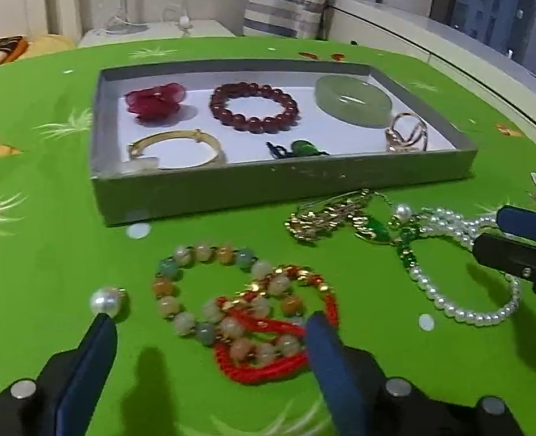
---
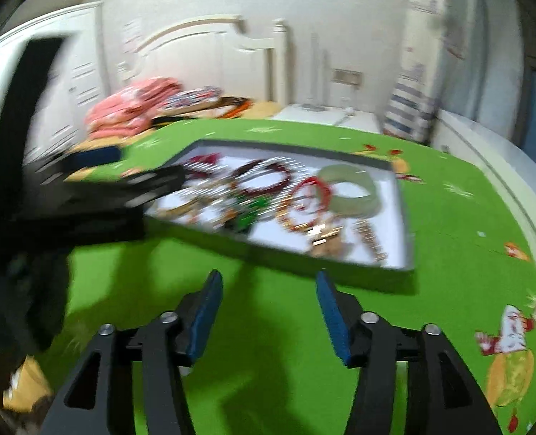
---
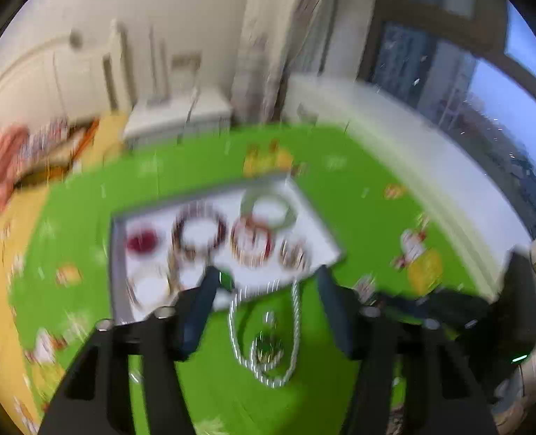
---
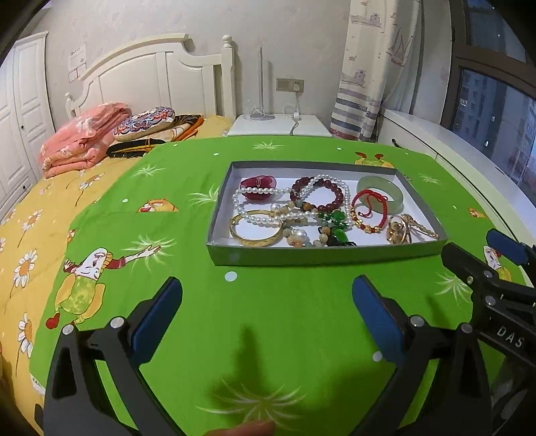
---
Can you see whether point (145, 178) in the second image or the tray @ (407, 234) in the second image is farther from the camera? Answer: The tray @ (407, 234) in the second image
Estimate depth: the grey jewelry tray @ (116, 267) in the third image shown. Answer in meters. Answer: 0.228 m
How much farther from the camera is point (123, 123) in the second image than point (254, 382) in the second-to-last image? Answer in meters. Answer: 0.903 m
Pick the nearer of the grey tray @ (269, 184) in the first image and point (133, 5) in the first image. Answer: The grey tray @ (269, 184) in the first image
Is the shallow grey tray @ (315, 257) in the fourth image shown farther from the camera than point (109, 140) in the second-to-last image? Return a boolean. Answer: False
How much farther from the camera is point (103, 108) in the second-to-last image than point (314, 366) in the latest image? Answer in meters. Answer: 0.722 m
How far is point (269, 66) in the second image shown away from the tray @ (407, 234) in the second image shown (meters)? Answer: 1.331 m
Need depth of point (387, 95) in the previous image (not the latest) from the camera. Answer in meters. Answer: 0.742 m
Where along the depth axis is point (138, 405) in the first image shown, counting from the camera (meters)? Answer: 0.115 m
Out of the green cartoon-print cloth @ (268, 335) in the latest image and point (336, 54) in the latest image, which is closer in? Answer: The green cartoon-print cloth @ (268, 335) in the latest image
